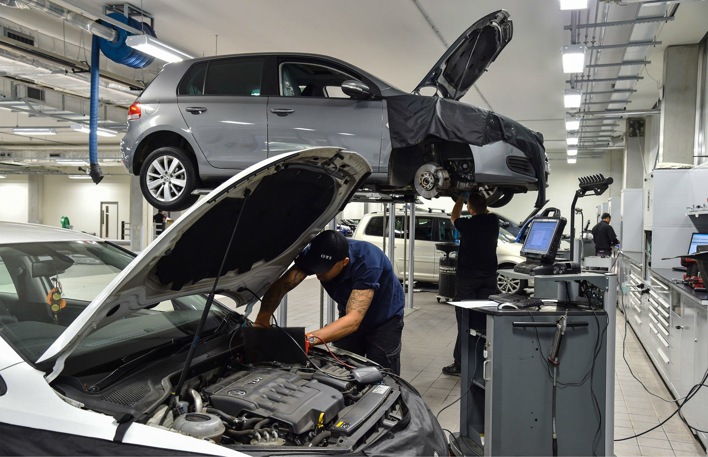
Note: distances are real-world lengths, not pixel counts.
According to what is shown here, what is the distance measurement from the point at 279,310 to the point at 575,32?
6.15 metres

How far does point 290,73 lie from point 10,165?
83.1 ft

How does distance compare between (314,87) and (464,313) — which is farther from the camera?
(314,87)

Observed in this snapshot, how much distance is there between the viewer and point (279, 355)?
2270mm

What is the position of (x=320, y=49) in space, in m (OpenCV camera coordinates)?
(-0.62, -3.34, 9.06)

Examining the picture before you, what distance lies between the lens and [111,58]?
7367 mm

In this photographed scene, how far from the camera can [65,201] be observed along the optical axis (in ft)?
90.0

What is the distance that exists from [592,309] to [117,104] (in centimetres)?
1173

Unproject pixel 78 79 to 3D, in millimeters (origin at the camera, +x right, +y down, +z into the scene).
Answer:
(-4855, -2620, 8539)

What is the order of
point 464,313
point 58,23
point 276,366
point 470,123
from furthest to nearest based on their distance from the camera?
1. point 58,23
2. point 470,123
3. point 464,313
4. point 276,366

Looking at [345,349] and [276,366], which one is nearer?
[276,366]

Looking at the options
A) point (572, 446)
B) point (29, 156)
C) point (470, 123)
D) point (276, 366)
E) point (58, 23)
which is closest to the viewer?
point (276, 366)

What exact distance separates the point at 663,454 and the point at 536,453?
3.74ft

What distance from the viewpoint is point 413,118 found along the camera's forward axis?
4.29 metres

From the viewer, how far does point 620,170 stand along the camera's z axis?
2088 centimetres

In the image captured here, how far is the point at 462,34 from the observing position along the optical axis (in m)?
4.56

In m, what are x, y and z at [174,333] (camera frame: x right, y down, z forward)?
(-0.83, 0.49, 2.24)

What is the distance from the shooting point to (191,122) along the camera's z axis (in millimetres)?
4457

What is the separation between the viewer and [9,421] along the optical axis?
60.3 inches

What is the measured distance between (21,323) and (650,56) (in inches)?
438

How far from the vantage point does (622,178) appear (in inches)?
784

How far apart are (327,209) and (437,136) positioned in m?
2.11

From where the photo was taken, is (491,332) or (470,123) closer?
(491,332)
